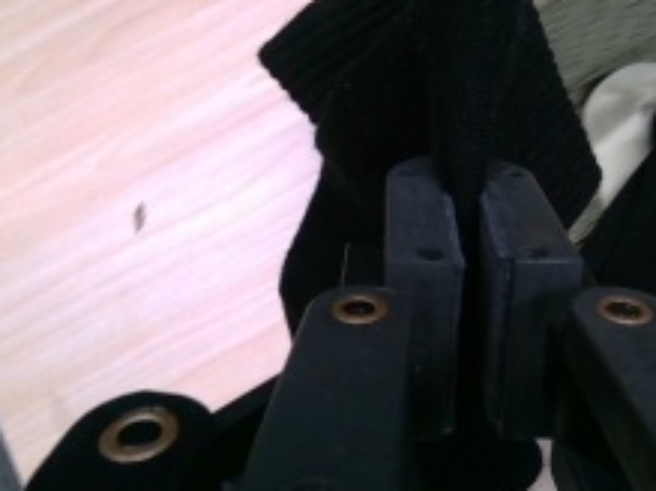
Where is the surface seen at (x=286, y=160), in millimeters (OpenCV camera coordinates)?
(-23, -50, 382)

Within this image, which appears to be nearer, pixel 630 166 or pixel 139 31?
pixel 630 166

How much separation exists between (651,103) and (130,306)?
0.313m

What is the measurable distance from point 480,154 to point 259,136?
0.979 ft

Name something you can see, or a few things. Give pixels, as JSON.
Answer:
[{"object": "black sock", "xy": [435, 64]}]

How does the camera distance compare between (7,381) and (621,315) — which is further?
(7,381)

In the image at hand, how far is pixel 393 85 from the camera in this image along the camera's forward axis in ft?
0.393

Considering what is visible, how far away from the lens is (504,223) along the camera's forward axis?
90mm

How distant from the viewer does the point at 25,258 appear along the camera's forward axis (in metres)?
0.387

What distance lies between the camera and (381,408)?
0.203 feet

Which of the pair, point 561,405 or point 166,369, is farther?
point 166,369

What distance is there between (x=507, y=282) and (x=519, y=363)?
12 mm

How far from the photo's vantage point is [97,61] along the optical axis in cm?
40.9

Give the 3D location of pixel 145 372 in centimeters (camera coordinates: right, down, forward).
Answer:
(-9.6, 6.8, 36.6)

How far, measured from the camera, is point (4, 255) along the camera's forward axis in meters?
0.389

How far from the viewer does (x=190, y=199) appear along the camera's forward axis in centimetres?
38.4

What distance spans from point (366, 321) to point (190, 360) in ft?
0.997

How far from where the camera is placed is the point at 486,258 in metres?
0.091
